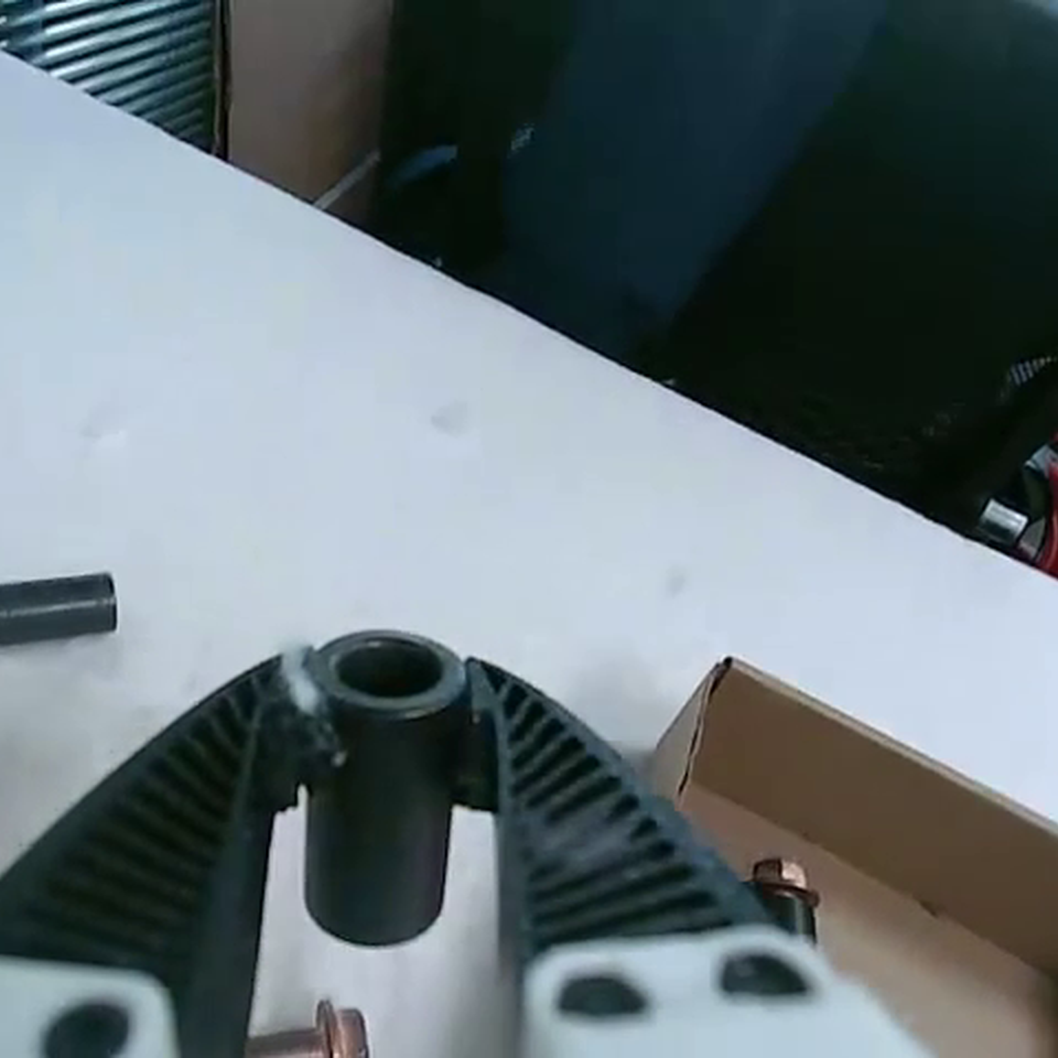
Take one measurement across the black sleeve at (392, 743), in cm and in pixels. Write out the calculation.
Physical size ≈ 4.2 cm
Opposite edges: (390, 631), (397, 943)
Size in the image = √((397 − 390)² + (943 − 631)²) = 312 px
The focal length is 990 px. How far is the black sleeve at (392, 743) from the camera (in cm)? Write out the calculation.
Distance = focal length × physical size / size in the image = 990 × 4.2 / 312 = 13.3 cm
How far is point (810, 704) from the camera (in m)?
0.291
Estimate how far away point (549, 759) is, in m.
0.111
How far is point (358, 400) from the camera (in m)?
0.414
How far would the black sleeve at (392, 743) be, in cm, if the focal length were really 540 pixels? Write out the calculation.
Distance = focal length × physical size / size in the image = 540 × 4.2 / 312 = 7.3 cm
